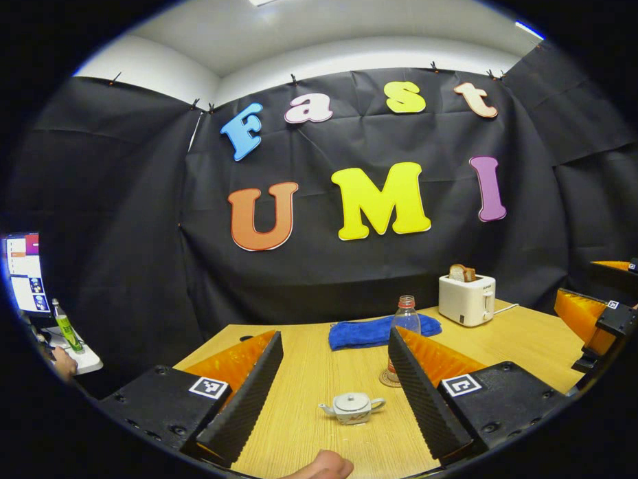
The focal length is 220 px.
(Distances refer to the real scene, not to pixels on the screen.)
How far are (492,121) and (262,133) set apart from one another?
106.5 centimetres

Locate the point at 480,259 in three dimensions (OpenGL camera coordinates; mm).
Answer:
(593, -85, -639)

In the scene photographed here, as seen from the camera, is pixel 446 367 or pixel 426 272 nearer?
pixel 446 367

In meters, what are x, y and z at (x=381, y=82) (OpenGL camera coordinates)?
(0.278, 0.871, -0.756)

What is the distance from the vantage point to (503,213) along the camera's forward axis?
59.7 centimetres

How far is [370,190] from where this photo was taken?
743 millimetres

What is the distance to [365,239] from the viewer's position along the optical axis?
739 mm

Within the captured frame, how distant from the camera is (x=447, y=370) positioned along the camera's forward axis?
0.074 meters

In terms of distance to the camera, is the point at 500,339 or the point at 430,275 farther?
the point at 430,275

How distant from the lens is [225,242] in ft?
2.662

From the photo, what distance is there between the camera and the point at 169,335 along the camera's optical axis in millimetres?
643

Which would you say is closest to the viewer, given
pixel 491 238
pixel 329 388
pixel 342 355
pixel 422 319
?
pixel 329 388

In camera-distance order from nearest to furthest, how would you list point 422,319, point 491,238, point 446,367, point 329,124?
point 446,367
point 422,319
point 491,238
point 329,124

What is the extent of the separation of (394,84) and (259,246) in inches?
41.16

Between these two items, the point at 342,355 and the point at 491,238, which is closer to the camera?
the point at 342,355

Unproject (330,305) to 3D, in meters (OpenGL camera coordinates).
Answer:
(0.038, -0.267, -0.740)

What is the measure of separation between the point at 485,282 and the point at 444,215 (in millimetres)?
319

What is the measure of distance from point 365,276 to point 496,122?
980mm

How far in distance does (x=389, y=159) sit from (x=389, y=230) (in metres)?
0.308

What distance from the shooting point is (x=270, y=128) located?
87.0 centimetres

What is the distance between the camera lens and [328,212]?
0.777 m

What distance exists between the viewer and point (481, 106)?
0.590m

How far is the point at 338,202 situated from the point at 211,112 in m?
0.978
